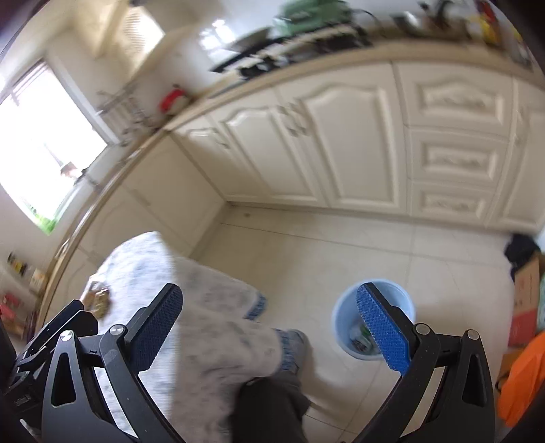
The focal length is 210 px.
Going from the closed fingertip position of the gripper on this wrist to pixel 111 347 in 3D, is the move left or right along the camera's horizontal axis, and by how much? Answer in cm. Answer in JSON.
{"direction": "left", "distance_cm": 5.9}

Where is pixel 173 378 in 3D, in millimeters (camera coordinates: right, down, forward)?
(-113, 187, 183)

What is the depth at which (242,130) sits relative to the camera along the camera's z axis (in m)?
0.893

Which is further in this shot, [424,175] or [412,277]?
[412,277]

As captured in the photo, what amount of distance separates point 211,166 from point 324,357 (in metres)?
1.230

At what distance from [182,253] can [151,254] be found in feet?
3.441

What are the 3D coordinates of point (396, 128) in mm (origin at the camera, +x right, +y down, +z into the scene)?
(422, -308, 540)

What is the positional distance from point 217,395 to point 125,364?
31.6cm

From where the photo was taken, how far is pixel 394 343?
0.064m

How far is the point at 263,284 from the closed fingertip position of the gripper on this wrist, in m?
0.990

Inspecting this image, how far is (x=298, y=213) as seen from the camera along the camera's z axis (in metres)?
1.259

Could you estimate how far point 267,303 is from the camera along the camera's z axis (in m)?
1.005

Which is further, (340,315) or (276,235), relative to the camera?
(276,235)

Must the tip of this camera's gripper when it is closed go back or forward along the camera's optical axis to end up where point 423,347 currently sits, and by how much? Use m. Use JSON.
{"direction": "back", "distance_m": 0.078}

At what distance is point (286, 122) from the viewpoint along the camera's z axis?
74.7 cm

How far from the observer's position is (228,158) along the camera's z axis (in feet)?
3.695

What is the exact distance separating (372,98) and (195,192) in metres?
1.207

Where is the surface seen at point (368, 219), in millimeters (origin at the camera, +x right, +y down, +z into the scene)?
(525, -17, 1000)

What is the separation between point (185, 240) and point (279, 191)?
2.376 feet

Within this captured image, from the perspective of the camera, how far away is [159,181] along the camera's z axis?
3.797 ft

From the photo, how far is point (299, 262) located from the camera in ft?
3.464

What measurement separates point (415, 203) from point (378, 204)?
0.180 meters

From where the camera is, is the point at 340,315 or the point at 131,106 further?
the point at 131,106

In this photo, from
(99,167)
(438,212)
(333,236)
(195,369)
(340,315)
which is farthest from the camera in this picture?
(99,167)

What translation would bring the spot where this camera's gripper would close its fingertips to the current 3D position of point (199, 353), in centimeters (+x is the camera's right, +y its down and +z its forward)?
(-9.0, 13.3, 9.5)

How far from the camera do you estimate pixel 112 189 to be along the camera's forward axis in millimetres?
935

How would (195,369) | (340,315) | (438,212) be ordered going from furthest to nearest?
(438,212), (340,315), (195,369)
